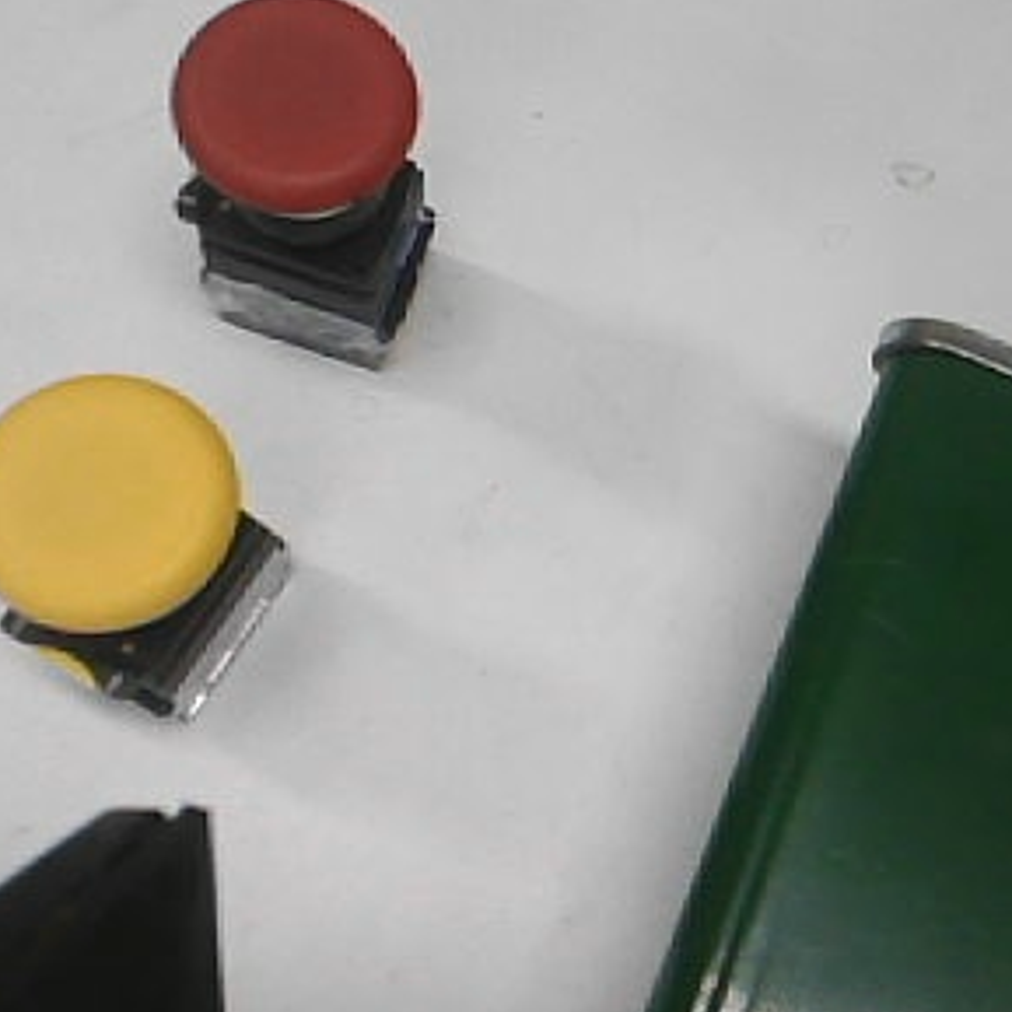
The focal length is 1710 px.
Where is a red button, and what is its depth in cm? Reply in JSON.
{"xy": [295, 92], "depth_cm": 27.5}
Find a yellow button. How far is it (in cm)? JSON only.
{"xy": [99, 484], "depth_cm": 25.2}
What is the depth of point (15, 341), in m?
0.333
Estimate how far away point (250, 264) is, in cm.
30.9
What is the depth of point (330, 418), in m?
0.338
